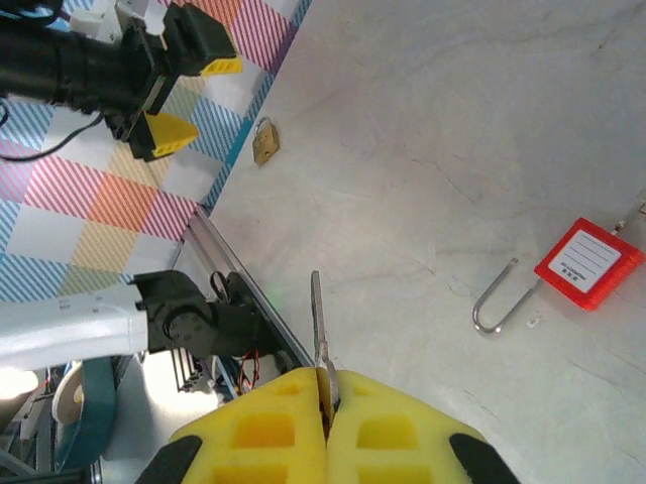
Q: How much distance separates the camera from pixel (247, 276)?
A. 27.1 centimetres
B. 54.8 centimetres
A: B
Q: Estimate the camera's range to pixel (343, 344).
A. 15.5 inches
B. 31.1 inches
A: A
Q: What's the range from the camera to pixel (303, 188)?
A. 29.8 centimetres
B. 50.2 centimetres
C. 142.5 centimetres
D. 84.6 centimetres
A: B
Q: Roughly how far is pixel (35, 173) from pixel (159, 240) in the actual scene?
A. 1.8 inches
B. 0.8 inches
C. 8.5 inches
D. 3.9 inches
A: C
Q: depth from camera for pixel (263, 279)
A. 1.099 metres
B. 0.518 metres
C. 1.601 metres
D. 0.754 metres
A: B
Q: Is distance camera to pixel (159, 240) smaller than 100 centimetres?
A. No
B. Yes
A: B
